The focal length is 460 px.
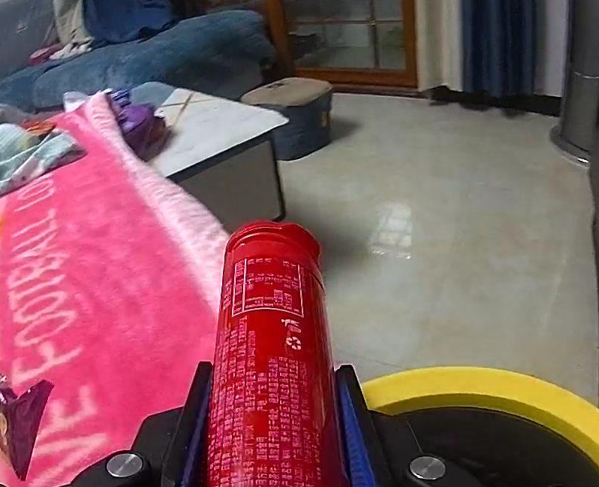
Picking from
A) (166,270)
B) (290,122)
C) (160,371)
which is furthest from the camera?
(290,122)

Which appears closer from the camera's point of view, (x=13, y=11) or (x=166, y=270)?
(x=166, y=270)

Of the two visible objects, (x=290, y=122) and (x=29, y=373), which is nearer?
(x=29, y=373)

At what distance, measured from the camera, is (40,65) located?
2154mm

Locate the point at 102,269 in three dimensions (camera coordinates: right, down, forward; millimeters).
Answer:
(-156, 20, 342)

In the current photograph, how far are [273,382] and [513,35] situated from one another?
203.3 centimetres

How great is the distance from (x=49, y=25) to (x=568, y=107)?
3.042 m

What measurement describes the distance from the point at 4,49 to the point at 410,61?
244.5 cm

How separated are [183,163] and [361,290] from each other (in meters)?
0.537

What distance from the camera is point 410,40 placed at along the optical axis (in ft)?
6.890

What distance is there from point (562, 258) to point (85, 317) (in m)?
1.196

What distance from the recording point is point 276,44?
242.6 centimetres

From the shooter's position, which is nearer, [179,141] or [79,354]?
[79,354]

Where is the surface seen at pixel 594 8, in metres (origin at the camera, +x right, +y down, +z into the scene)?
(1.035, -0.825, 1.206)

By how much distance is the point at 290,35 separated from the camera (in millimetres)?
2475

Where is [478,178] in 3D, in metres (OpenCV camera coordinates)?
(0.615, -0.226, 1.491)

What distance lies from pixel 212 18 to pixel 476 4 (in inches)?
48.95

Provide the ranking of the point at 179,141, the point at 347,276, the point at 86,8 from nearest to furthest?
1. the point at 179,141
2. the point at 347,276
3. the point at 86,8

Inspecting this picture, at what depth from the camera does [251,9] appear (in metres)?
2.415

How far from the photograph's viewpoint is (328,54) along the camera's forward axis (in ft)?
8.088

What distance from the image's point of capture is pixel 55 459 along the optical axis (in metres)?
0.202

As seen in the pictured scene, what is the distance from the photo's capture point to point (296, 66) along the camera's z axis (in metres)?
2.552

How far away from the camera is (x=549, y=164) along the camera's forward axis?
1523 mm
